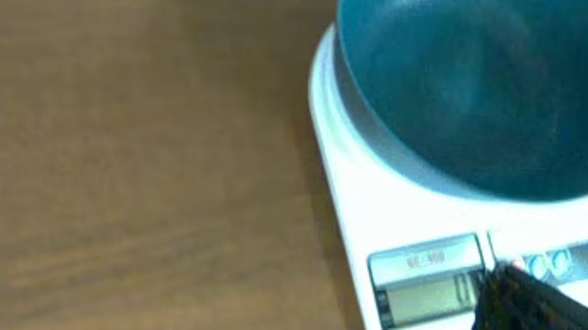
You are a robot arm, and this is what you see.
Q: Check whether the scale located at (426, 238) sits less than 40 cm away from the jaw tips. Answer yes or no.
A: Yes.
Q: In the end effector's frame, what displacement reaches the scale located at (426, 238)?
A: Right 11.2 cm, down 13.9 cm, forward 17.4 cm.
